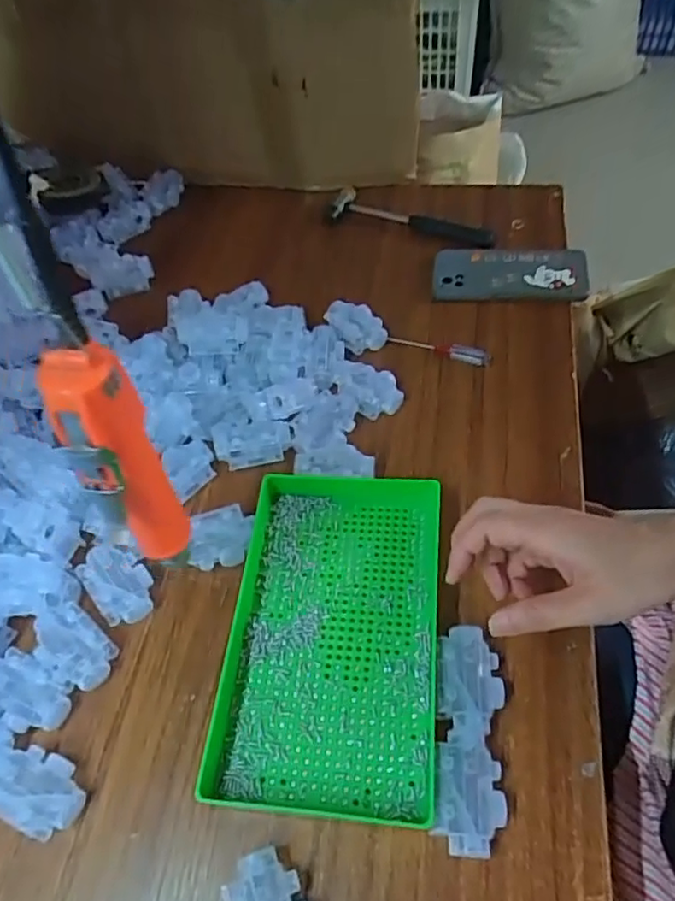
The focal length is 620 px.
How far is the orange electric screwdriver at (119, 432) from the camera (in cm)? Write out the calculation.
Edge pixels: (65, 348), (160, 562)
Real size parallel to the image plane ≈ 12.5 cm
Size in the image = √((160 − 65)² + (562 − 348)²) = 234 px
Distance from the camera = focal length × real size ÷ size in the image = 620 × 12.5 ÷ 234 = 33.1 cm
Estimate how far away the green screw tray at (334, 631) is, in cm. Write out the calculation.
Edge pixels: (318, 476), (318, 818)
Real size parallel to the image plane ≈ 25.5 cm
Size in the image = 818 − 476 = 342 px
Distance from the camera = focal length × real size ÷ size in the image = 620 × 25.5 ÷ 342 = 46.2 cm
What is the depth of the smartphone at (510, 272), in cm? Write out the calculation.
Edge pixels: (432, 275), (588, 275)
Real size parallel to the image plane ≈ 17.0 cm
Size in the image = 588 − 432 = 156 px
Distance from the camera = focal length × real size ÷ size in the image = 620 × 17.0 ÷ 156 = 67.6 cm
